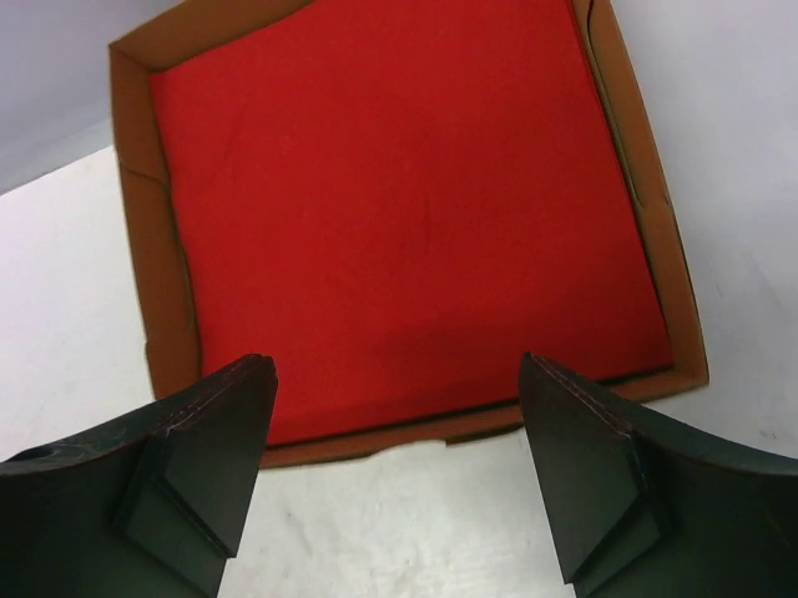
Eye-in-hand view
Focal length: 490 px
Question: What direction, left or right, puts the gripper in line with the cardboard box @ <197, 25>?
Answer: left

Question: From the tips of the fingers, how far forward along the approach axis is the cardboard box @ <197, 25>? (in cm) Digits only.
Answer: 16.9

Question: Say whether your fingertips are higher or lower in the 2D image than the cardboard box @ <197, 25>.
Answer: lower

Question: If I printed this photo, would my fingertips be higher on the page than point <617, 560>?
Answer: yes

